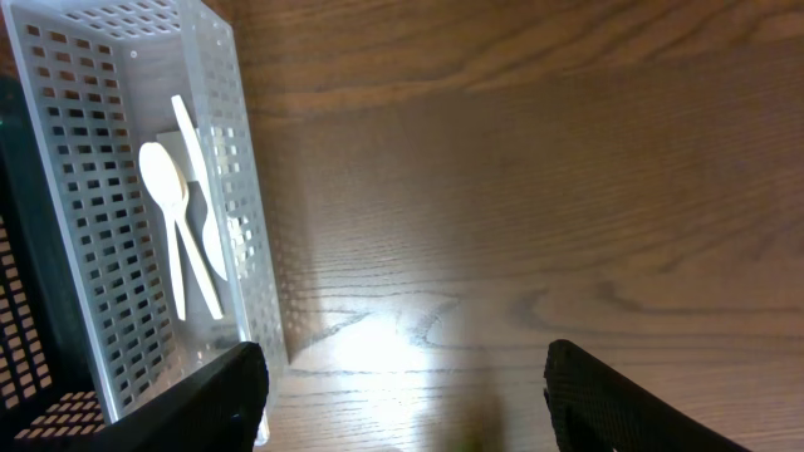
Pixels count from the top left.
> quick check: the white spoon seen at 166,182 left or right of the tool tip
left
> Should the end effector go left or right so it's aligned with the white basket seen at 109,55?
left
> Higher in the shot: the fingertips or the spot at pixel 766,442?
the fingertips
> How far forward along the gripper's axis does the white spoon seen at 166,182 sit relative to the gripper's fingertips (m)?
~0.26 m
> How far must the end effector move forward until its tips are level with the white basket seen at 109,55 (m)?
~0.29 m
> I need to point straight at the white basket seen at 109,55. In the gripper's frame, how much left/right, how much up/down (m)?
0.24 m left; 0.06 m up
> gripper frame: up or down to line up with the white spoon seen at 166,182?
down
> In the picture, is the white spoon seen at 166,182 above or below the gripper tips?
above
